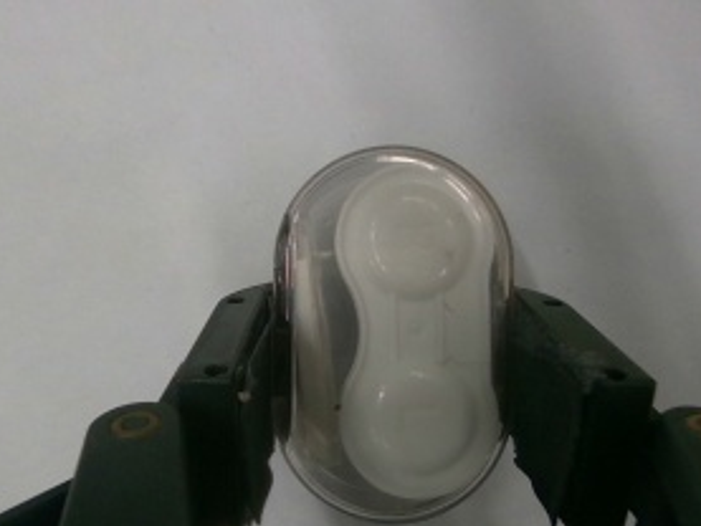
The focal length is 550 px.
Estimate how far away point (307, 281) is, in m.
0.08
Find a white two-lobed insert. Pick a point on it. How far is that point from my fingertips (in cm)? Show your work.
Where the fingertips would meet: pixel (376, 335), depth ≈ 11.2 cm
White two-lobed insert: pixel (413, 236), depth ≈ 8.1 cm
Ahead = object depth - fingertip depth = 8.1 - 11.2 = -3.1 cm
Right of the fingertips ≈ 0.3 cm
Down from the fingertips ≈ -1.6 cm
Total distance = √(ahead² + right² + down²) = √((-3.1)² + 0.3² + (-1.6)²) = 3.5 cm
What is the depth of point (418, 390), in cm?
7.9
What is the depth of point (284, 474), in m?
0.12
